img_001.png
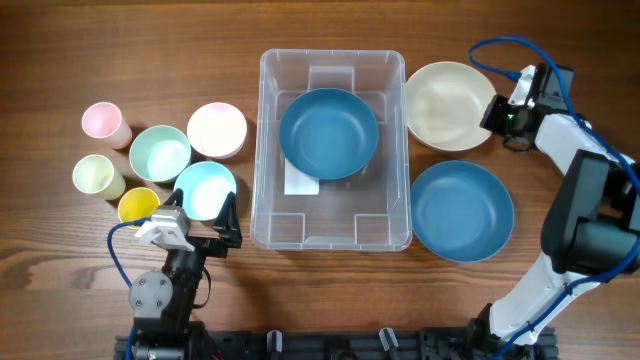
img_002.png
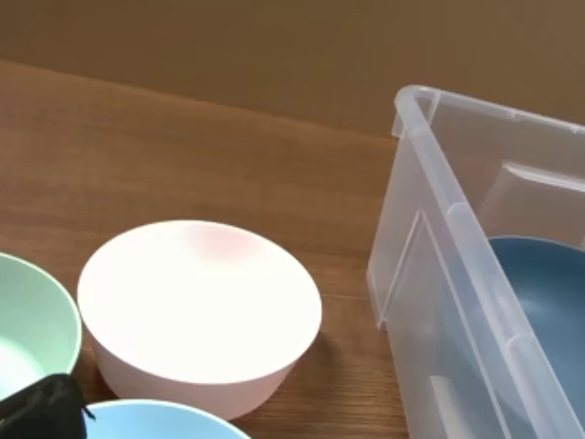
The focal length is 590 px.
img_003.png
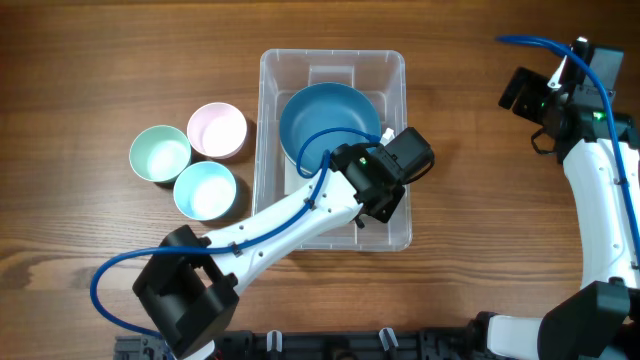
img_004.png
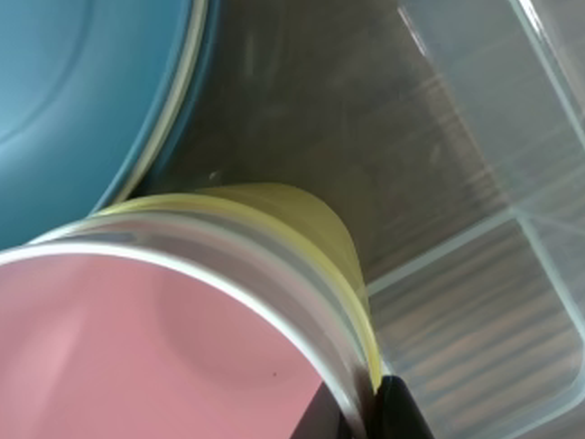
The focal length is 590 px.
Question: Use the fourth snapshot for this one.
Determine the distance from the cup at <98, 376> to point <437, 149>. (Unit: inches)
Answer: 4.9 inches

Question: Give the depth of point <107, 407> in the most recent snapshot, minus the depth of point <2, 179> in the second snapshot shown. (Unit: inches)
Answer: -11.4 inches

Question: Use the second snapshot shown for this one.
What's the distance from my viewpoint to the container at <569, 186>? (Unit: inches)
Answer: 15.9 inches

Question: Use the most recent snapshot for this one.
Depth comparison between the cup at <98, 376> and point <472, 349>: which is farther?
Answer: point <472, 349>

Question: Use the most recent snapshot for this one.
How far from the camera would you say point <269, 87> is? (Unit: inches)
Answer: 7.9 inches

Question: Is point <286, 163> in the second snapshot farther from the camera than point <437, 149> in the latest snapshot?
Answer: yep

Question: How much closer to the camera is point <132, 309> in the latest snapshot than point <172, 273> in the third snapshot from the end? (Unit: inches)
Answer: 7.8 inches

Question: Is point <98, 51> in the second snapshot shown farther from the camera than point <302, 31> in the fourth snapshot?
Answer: yep

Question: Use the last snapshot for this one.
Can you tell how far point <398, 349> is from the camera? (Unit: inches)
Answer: 8.3 inches

